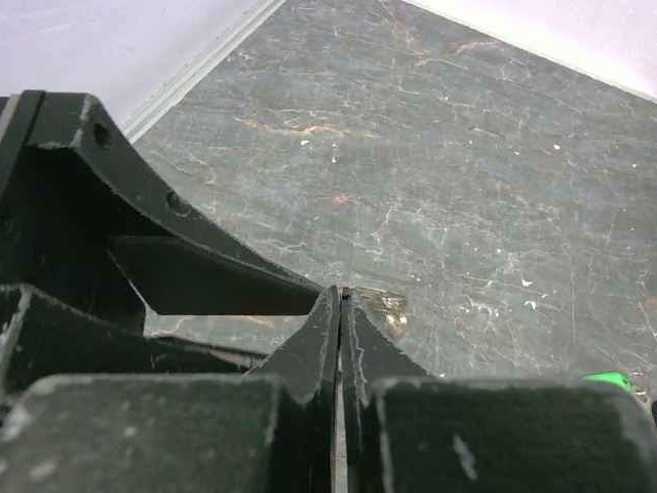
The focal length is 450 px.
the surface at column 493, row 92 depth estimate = 602 mm
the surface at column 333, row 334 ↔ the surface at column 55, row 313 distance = 59 mm
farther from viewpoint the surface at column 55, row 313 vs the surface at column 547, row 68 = the surface at column 547, row 68
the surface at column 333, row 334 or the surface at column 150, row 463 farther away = the surface at column 333, row 334
